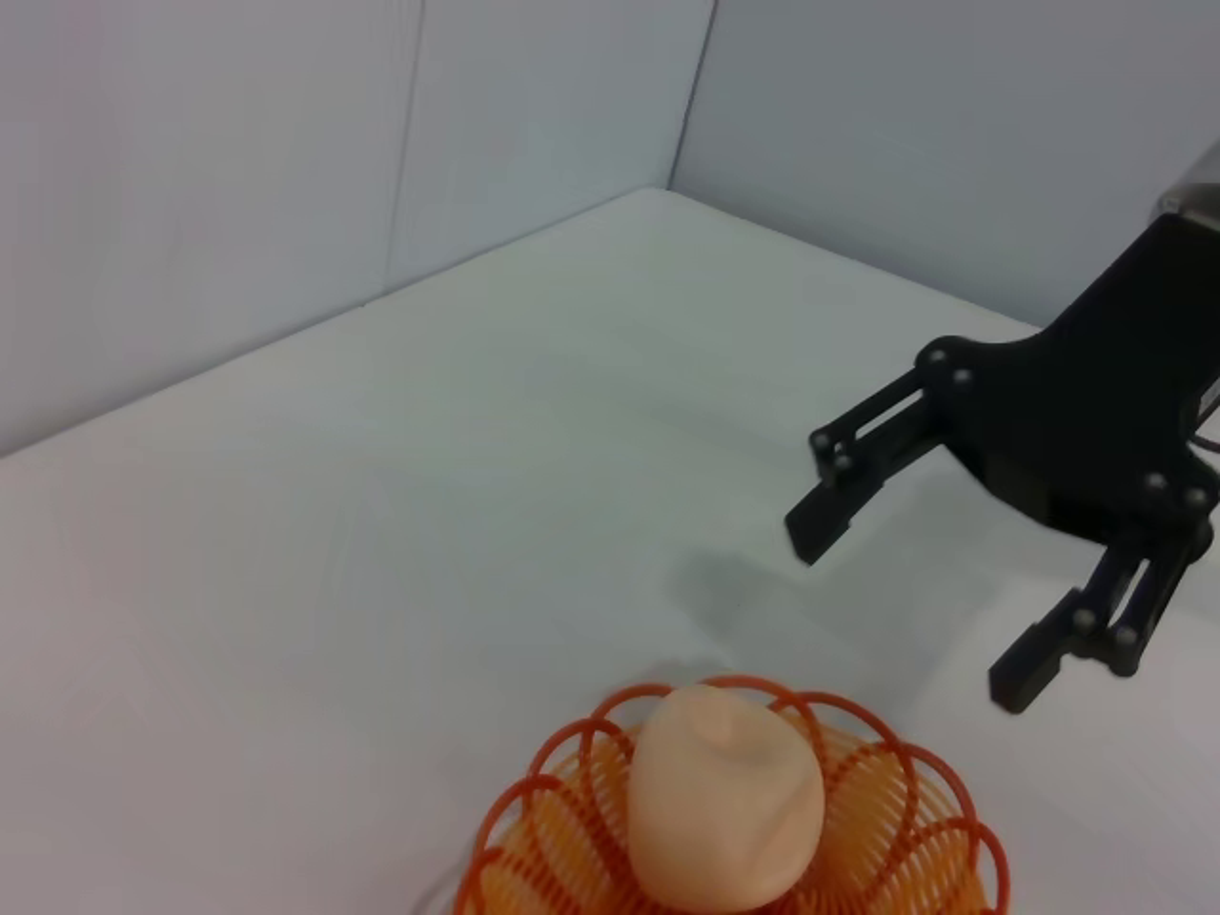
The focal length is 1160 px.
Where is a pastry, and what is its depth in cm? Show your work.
Position in the image: (727, 805)
Endpoints: (626, 799), (824, 799)
Apparent size = 824 - 626 = 198 px
True size ≈ 5.7 cm
Depth = focal length * true size / apparent size = 1160 * 5.7 / 198 = 33.4 cm
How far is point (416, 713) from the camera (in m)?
0.392
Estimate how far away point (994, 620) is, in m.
0.525
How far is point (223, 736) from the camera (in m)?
0.365
